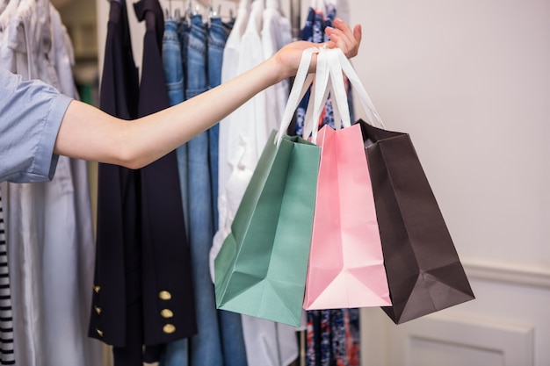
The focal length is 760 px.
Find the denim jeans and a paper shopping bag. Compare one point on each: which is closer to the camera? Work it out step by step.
Denim jeans: at (175, 94), depth ≈ 154.8 cm
Paper shopping bag: at (272, 224), depth ≈ 118.0 cm
Comparison: 118.0 < 154.8
Answer: paper shopping bag
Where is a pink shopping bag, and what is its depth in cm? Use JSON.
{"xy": [342, 210], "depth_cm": 117.1}
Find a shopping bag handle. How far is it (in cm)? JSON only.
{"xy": [297, 91], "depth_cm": 118.2}
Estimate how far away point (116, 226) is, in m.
1.477
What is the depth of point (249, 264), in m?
1.165
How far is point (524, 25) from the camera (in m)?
1.629
